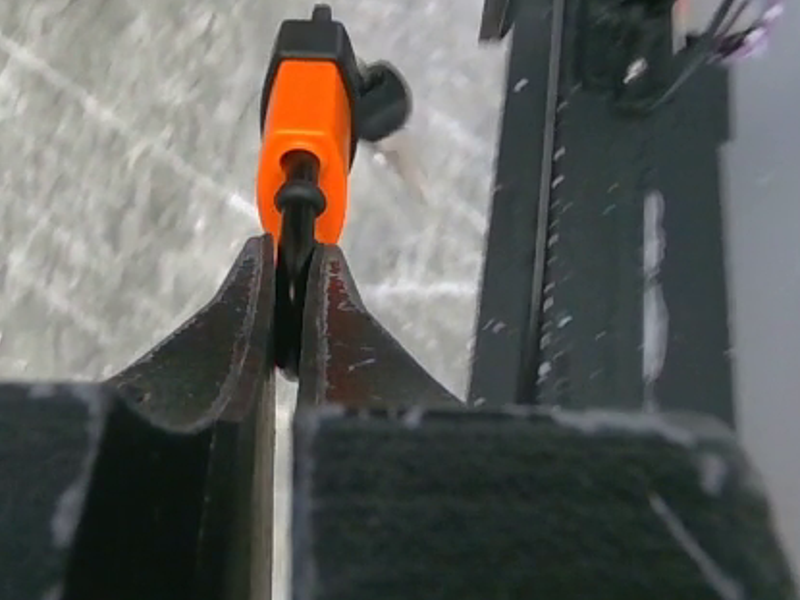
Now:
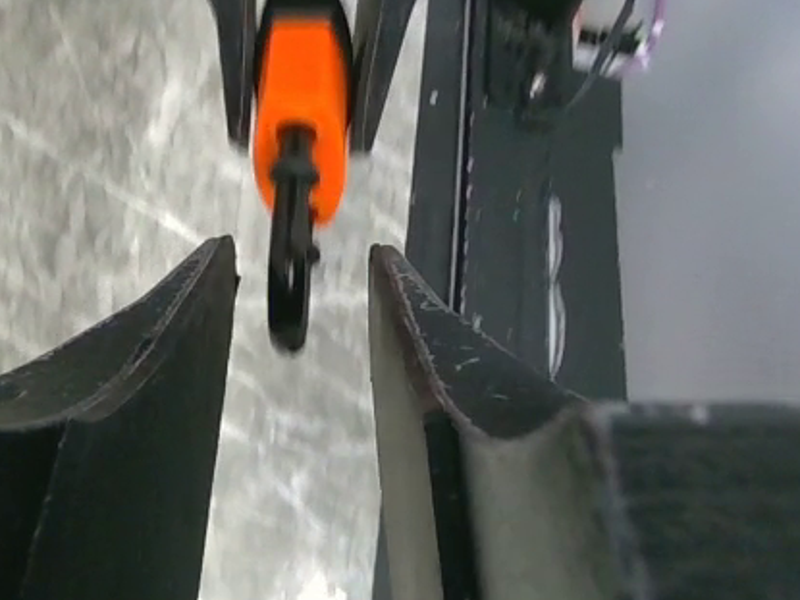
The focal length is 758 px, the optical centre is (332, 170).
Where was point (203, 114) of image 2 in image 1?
hidden
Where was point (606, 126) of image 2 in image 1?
[712, 117]
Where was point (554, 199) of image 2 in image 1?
[654, 193]
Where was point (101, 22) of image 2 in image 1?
[176, 0]
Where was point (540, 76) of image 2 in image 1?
[639, 61]
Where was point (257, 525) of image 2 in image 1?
hidden
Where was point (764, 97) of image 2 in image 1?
out of view
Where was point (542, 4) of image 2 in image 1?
out of view
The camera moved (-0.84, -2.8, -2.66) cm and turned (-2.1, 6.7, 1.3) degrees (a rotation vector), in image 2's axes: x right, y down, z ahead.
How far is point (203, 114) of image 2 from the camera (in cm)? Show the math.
In image 1: hidden, so can't triangulate
Estimated depth ~ 50.3 cm
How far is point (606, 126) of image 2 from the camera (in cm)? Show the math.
In image 1: (712, 117)
Lens distortion: small
With the camera's turn undone = (712, 117) rotated by (2.1, -6.7, -1.3) degrees = (606, 85)
Shift in y = 85 - 126 = -41 px
Pixels from centre = 85 - 170 = -85 px
Depth = (focal length * move down - pixels from centre * move ahead) / shift = (758 * (-2.8) - (-85) * (-2.66)) / (-41) = (-2122.4 - 226.1) / (-41) = -2348.5 / (-41) = 57.3 cm
